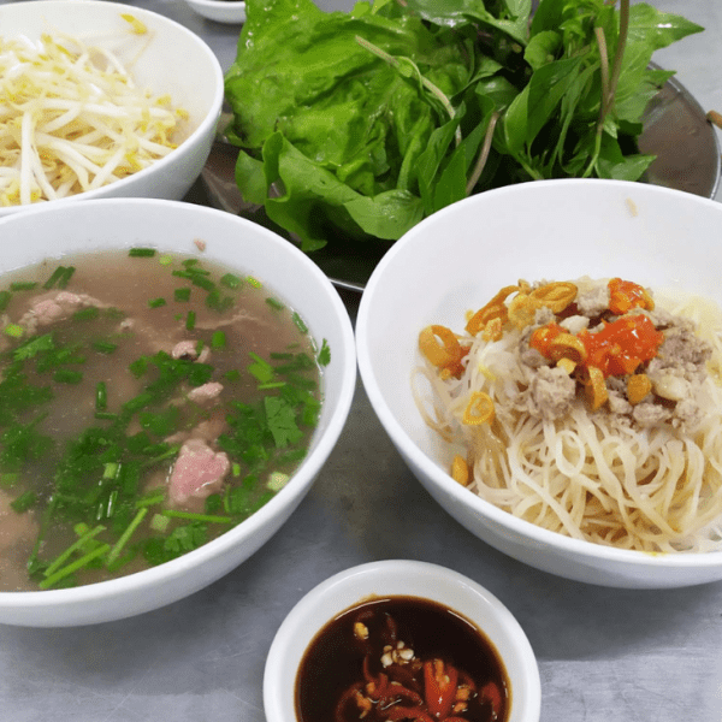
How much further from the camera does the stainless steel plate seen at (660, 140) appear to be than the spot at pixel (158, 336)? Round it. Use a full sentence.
The range offset of the stainless steel plate seen at (660, 140) beyond the spot at pixel (158, 336) is 5 inches.
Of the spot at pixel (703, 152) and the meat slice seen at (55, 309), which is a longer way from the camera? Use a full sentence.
Of the two, the spot at pixel (703, 152) and the meat slice seen at (55, 309), the farther is the spot at pixel (703, 152).
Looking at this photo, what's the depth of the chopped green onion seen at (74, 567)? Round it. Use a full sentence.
The camera sees the chopped green onion seen at (74, 567) at a depth of 15 inches.
